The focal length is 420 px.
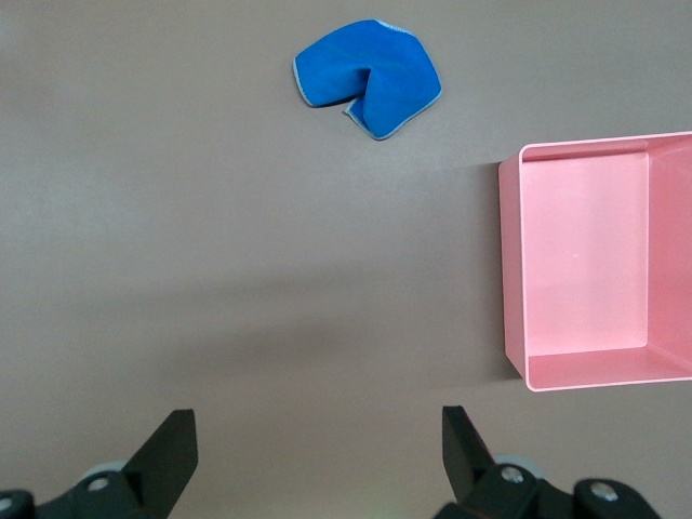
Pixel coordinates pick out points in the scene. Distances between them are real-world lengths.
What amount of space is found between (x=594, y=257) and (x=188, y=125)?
0.638 meters

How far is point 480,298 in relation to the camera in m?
0.639

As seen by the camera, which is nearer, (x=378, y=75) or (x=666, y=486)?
(x=378, y=75)

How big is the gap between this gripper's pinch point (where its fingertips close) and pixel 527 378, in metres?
0.474

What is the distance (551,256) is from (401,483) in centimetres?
43.4

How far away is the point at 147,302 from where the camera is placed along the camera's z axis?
64.5 cm

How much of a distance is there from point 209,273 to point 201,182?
137 millimetres

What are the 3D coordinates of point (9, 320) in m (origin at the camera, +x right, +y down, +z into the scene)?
(-0.533, 0.093, 0.650)

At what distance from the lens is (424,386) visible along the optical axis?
2.157ft

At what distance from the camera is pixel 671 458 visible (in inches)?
26.33

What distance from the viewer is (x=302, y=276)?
0.637 metres

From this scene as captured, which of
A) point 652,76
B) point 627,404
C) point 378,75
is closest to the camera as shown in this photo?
point 378,75

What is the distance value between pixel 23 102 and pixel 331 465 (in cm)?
72.6

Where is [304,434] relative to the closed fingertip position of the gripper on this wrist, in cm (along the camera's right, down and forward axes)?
(-6.0, 21.8, 50.5)

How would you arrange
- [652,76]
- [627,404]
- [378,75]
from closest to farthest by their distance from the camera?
1. [378,75]
2. [652,76]
3. [627,404]

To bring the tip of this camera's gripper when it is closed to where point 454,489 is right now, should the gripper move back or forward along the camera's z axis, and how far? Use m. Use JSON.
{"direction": "back", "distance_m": 0.034}

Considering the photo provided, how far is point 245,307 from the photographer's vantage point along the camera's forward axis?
2.113 feet

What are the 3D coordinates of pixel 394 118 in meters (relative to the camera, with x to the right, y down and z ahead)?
(0.064, -0.200, 0.585)

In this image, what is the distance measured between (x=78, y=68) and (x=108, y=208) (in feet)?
0.670

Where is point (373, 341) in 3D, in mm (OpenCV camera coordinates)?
(39, 124, 649)

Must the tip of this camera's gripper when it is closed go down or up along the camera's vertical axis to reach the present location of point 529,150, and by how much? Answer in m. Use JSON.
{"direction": "up", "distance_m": 0.202}

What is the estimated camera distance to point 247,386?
66.0 centimetres

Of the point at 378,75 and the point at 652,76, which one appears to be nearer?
the point at 378,75

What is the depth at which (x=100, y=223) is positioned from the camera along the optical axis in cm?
63.0

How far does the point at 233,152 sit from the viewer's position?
0.616 meters

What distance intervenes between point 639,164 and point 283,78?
0.538m
